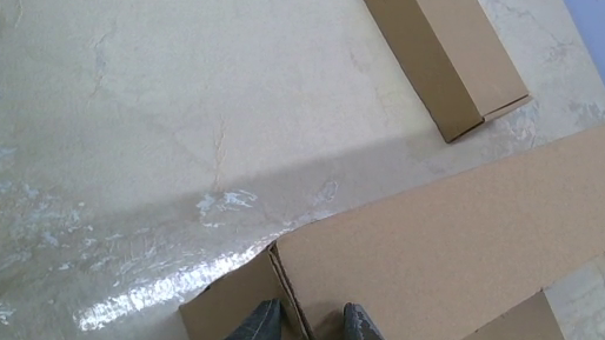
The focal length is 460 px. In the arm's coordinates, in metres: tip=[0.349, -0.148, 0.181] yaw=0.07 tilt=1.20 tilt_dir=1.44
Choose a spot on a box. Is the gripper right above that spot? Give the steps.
Box: at (420, 1)
Going straight down, the gripper lands at: (310, 311)
Offset right in the picture ≈ 0.166 m
Offset up in the picture ≈ 0.314 m
Picture right, in the arm's axes = (cos(yaw), sin(yaw)) = (cos(0.07), sin(0.07)) = (0.998, 0.070)
Picture up, in the arm's axes = (-sin(yaw), cos(yaw)) = (-0.070, 0.998)
Move = offset right · picture right + offset up · picture up = 0.166 · (0.998, 0.070) + 0.314 · (-0.070, 0.998) = (0.144, 0.325) m
New position = tip + move = (0.349, -0.148) + (0.144, 0.325) = (0.493, 0.177) m
Length of the move = √(0.144² + 0.325²) = 0.355 m
Lined up (within 0.02 m)? 0.355 ≥ 0.02, so no
